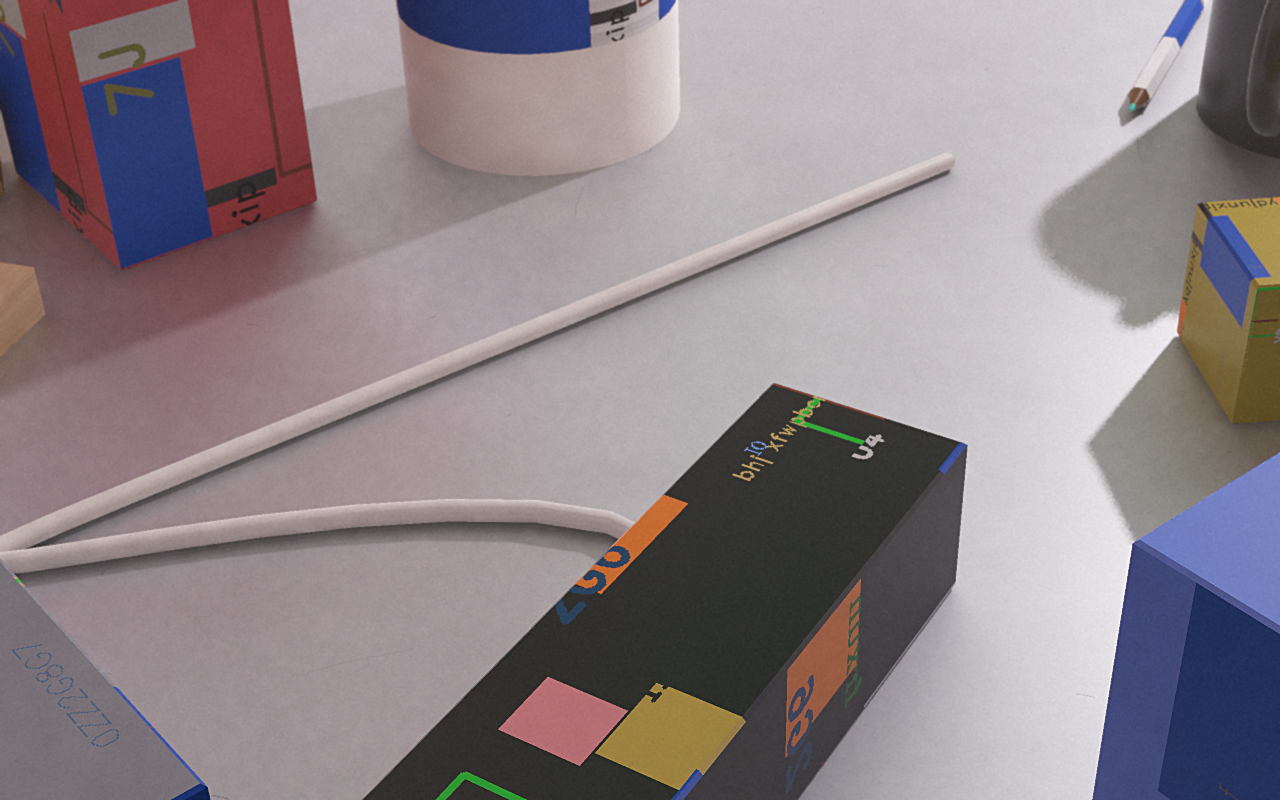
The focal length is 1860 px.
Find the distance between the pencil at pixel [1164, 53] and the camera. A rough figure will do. 0.61 m
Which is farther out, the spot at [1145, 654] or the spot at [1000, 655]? the spot at [1000, 655]
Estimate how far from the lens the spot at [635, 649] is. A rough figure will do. 0.33 m
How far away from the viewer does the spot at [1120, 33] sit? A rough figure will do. 0.64 m
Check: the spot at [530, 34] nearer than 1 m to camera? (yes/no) yes
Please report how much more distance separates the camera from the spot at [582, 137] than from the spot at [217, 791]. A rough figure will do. 0.20 m
